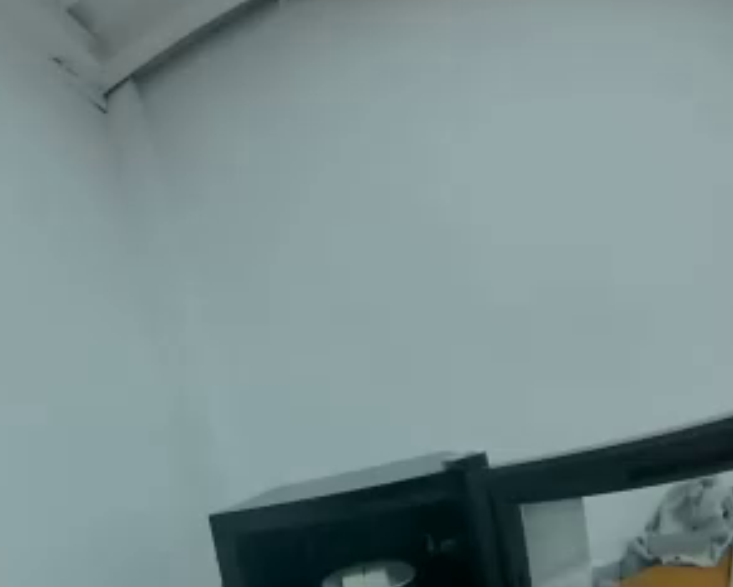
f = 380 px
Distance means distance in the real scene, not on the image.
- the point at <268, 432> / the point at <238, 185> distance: 30.1 inches
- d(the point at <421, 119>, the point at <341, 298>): 23.6 inches
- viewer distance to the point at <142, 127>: 51.5 inches
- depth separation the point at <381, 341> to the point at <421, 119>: 8.8 inches
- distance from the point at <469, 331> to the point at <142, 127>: 52.0 inches
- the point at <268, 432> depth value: 36.0 inches
